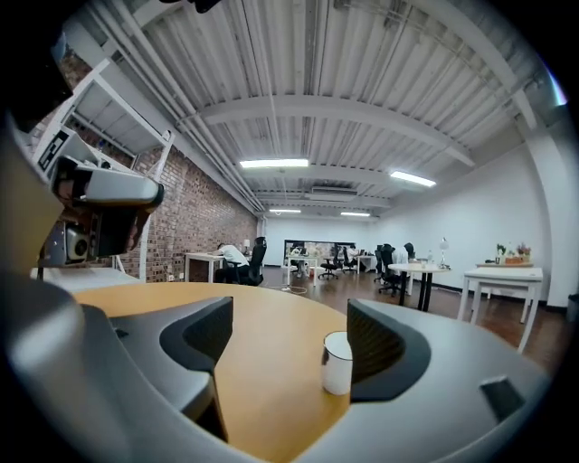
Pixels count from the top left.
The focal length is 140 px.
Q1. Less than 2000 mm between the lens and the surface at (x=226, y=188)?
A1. No.

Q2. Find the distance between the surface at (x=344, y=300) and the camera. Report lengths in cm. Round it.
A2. 229 cm.

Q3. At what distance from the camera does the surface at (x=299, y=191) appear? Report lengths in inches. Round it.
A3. 176 in.

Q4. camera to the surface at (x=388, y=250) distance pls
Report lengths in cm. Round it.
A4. 252 cm.

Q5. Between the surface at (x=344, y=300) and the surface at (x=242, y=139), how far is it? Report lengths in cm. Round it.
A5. 364 cm.

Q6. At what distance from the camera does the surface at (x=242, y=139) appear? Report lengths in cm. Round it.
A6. 228 cm.

